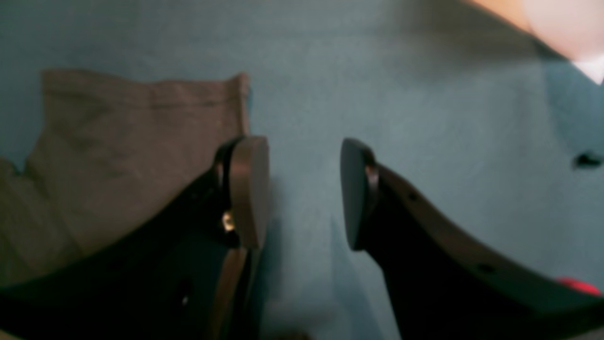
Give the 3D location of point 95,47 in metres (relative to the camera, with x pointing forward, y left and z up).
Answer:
(0.199, 0.161, 0.095)

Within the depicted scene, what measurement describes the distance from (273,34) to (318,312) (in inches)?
7.78

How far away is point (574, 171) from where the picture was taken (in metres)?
0.16

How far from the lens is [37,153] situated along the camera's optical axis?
18.7 centimetres

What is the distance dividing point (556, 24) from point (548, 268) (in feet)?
0.52

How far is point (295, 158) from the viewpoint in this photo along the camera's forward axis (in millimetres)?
179

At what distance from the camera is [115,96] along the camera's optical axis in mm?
190

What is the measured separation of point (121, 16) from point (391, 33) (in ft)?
0.67

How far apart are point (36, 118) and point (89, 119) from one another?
0.05m

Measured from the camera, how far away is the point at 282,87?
7.23 inches

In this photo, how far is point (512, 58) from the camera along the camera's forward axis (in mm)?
172

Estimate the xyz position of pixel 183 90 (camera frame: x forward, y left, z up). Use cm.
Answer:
(18.8, 8.7, 5.8)

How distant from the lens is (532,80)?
0.17 metres

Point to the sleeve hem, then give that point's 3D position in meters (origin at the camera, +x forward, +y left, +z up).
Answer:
[141,141], at (0.186, 0.116, 0.021)

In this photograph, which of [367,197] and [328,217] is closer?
[367,197]

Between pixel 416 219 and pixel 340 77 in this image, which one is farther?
pixel 340 77

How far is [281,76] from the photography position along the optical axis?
0.18 m
